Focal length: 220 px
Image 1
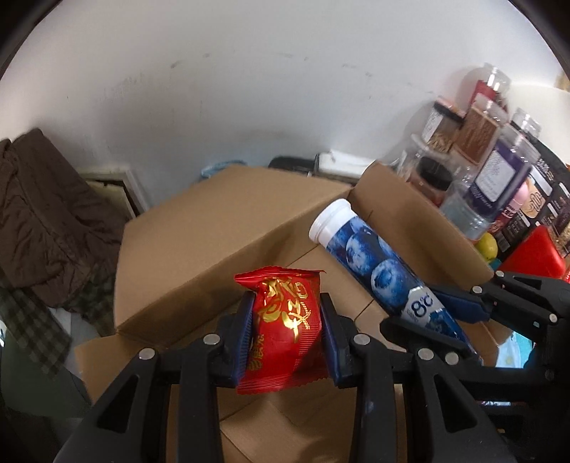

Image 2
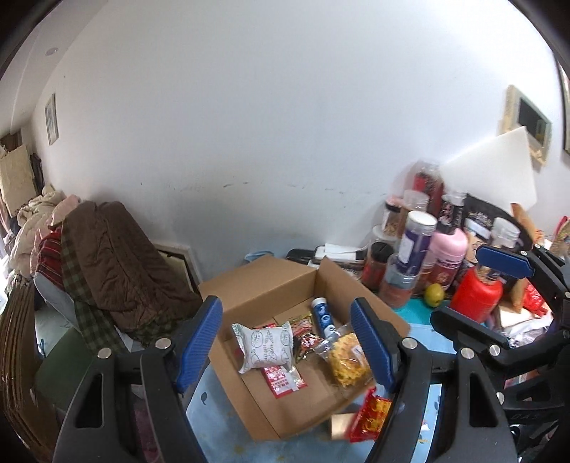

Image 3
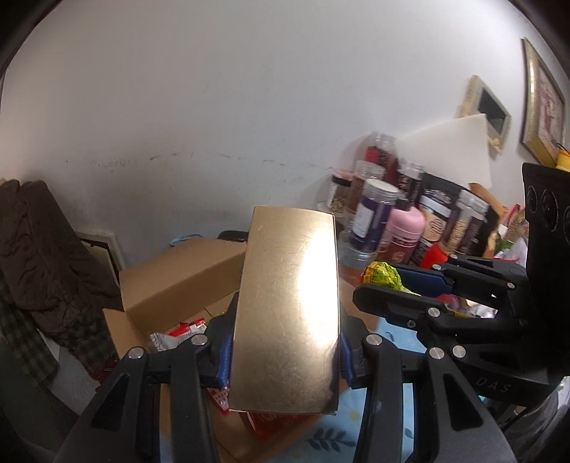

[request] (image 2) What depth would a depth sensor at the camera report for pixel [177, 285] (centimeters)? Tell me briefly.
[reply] The camera is 78.7 centimeters from pixel [177, 285].
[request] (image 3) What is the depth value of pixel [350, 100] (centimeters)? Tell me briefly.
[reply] The camera is 39.5 centimeters from pixel [350, 100].
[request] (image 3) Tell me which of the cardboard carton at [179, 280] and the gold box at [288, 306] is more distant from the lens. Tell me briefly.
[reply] The cardboard carton is deeper.
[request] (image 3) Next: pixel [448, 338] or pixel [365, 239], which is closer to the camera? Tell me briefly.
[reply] Pretty sure it's pixel [448, 338].
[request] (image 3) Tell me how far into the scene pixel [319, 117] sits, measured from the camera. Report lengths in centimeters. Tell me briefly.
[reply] Approximately 42.3 centimeters.
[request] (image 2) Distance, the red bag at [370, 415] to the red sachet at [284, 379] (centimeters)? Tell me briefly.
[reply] About 16.1 centimeters.
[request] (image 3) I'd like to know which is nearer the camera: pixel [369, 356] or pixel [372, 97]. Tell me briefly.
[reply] Pixel [369, 356].
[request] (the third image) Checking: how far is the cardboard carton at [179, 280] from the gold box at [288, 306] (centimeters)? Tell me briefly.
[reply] Approximately 23.4 centimeters.
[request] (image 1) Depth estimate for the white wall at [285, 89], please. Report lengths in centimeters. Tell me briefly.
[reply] I'd say 30.5 centimeters.
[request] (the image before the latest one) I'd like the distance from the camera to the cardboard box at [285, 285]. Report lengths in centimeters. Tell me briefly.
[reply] I'd say 41.0 centimeters.
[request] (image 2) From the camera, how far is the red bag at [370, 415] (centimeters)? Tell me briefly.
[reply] It's roughly 21.3 centimeters from the lens.
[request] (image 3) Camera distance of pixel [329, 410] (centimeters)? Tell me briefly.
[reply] Looks like 6.6 centimeters.
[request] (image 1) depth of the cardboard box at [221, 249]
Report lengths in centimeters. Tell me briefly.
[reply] That's 15.1 centimeters.
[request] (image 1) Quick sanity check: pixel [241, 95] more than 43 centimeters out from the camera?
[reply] nope
